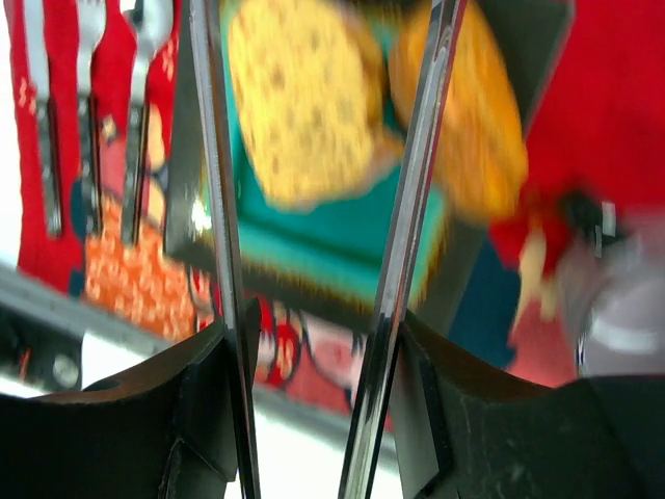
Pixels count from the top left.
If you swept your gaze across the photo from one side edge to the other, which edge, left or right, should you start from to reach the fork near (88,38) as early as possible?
left

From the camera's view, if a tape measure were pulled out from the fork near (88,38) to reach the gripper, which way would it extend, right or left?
right

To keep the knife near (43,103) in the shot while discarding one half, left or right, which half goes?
right

